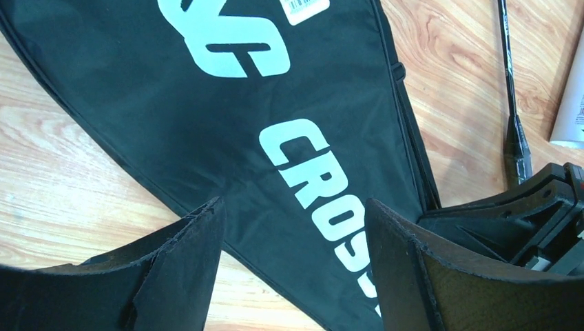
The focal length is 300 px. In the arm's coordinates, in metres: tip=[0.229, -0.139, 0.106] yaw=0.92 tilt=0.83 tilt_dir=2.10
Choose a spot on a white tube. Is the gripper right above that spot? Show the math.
White tube: pixel (568, 127)
Where the gripper would land: (247, 173)
Offset right in the image ~ 0.387 m
Offset up in the image ~ 0.043 m
Image right, in the arm's axes = (cos(yaw), sin(yaw)) = (cos(0.92), sin(0.92)) = (0.606, 0.796)
Image up, in the arm's axes = (-sin(yaw), cos(yaw)) = (-0.796, 0.606)
Move = offset right * image right + offset up * image up = 0.387 * (0.606, 0.796) + 0.043 * (-0.796, 0.606) = (0.200, 0.334) m
Target = tip + move = (0.229, -0.139) + (0.200, 0.334) = (0.429, 0.195) m
Length of the move = sqrt(0.200**2 + 0.334**2) = 0.389 m
Lined up (within 0.02 m)? 0.389 >= 0.02, so no
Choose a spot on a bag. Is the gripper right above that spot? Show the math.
Bag: pixel (237, 96)
Where the gripper would land: (247, 173)
Offset right in the image ~ -0.008 m
Offset up in the image ~ 0.060 m
Image right, in the arm's axes = (cos(yaw), sin(yaw)) = (cos(0.92), sin(0.92)) = (0.606, 0.796)
Image up, in the arm's axes = (-sin(yaw), cos(yaw)) = (-0.796, 0.606)
Move = offset right * image right + offset up * image up = -0.008 * (0.606, 0.796) + 0.060 * (-0.796, 0.606) = (-0.053, 0.030) m
Target = tip + move = (0.229, -0.139) + (-0.053, 0.030) = (0.176, -0.109) m
Length of the move = sqrt((-0.053)**2 + 0.030**2) = 0.061 m
Lined up (within 0.02 m)? 0.061 >= 0.02, so no
